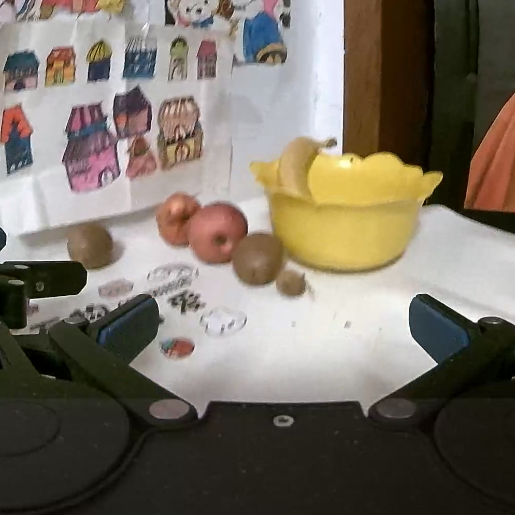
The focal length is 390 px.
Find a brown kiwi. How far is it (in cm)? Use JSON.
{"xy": [257, 259], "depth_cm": 39.3}
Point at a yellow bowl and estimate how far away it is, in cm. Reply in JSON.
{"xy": [358, 219], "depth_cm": 36.8}
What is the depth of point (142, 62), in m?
0.483
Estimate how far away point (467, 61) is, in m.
0.770
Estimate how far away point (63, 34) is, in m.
0.388
